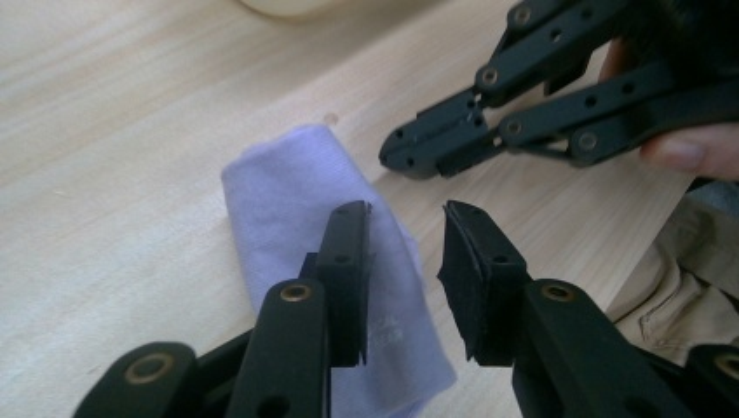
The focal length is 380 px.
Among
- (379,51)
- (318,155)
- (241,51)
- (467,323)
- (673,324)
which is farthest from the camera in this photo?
(673,324)

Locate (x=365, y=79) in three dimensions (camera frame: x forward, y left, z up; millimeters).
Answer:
(175, 1, 60)

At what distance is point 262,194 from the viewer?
0.11m

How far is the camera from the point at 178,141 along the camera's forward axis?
5.56 inches

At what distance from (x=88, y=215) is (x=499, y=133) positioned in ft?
0.46

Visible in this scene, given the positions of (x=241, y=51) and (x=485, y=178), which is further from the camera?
(x=485, y=178)

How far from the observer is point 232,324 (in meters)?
0.13

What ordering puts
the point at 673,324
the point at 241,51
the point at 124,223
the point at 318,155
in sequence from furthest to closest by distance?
the point at 673,324 > the point at 241,51 > the point at 124,223 > the point at 318,155

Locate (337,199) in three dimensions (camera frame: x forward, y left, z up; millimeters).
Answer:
(107, 9, 3)

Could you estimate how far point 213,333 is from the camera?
128 millimetres

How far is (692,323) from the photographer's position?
26.4cm

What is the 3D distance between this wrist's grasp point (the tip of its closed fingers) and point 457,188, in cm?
7.2

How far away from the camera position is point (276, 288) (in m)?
0.07

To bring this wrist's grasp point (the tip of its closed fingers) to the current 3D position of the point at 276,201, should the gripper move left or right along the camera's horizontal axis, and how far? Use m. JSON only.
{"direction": "left", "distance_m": 0.037}

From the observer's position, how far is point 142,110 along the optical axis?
5.51 inches

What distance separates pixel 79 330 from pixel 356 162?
0.11 m

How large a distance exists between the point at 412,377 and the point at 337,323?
0.06m

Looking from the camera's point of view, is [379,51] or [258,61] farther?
[379,51]

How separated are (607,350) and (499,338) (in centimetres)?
2.4

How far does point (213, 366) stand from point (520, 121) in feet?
0.36

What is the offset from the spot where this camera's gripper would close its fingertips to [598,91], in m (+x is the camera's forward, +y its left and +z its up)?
(0.004, -0.061, 0.043)

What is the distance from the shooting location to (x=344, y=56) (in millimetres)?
174

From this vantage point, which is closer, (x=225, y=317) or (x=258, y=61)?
(x=225, y=317)

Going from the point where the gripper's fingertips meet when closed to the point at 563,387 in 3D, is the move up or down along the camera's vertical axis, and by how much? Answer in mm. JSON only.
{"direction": "down", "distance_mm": 19}

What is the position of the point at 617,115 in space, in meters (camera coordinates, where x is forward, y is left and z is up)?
(0.115, -0.077, 0.029)

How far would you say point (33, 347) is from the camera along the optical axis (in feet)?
0.37
